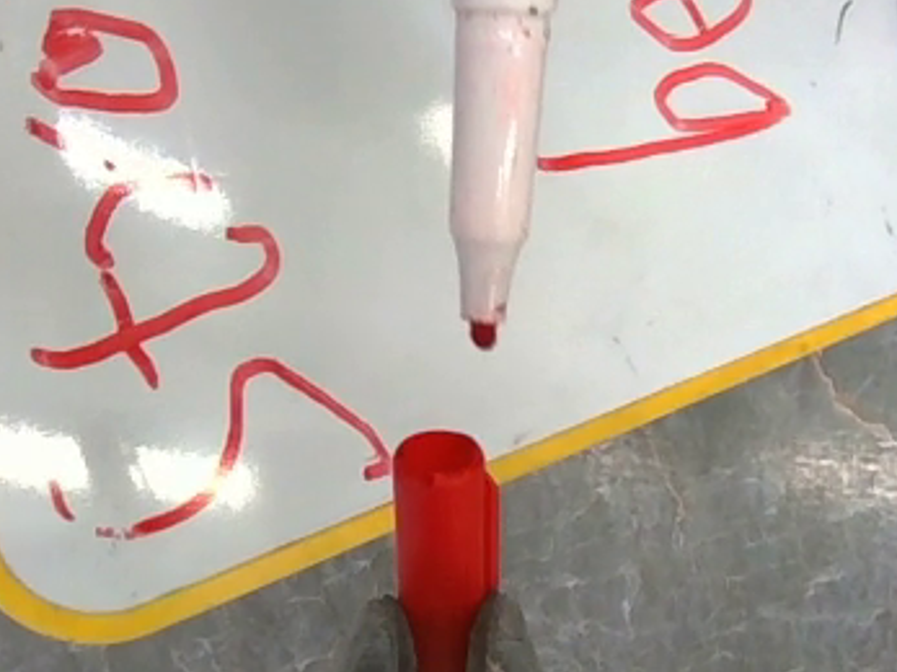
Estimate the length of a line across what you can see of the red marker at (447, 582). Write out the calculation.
Real size ~ 1.2 cm
Opposite edges: (399, 582), (497, 582)
Size in the image = 497 - 399 = 98 px
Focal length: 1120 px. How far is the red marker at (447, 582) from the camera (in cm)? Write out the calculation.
Distance = focal length * real size / size in the image = 1120 * 1.2 / 98 = 13.7 cm
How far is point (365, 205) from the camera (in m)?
0.23
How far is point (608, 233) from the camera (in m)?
0.26
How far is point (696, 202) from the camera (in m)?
0.27
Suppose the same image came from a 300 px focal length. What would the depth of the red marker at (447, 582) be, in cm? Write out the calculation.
Distance = focal length * real size / size in the image = 300 * 1.2 / 98 = 3.7 cm
